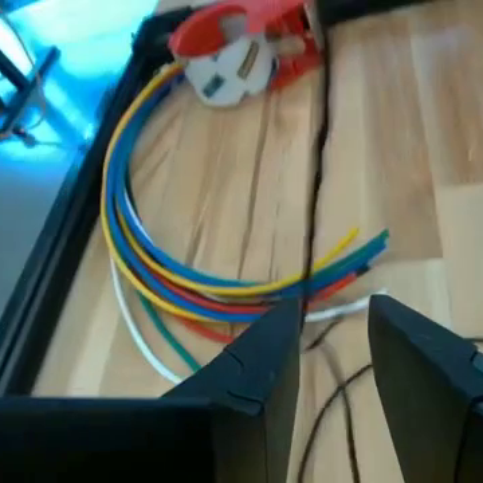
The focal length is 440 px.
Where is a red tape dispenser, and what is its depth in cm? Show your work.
Position in the image: (247, 46)
Edges: (185, 67), (313, 22)
Apparent size = sqrt((313 - 185)^2 + (67 - 22)^2) = 136 px
Actual size ≈ 11.9 cm
Depth = focal length * actual size / apparent size = 440 * 11.9 / 136 = 38.5 cm
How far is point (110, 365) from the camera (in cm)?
28.5
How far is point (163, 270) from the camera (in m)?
0.304
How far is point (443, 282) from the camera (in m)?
0.248
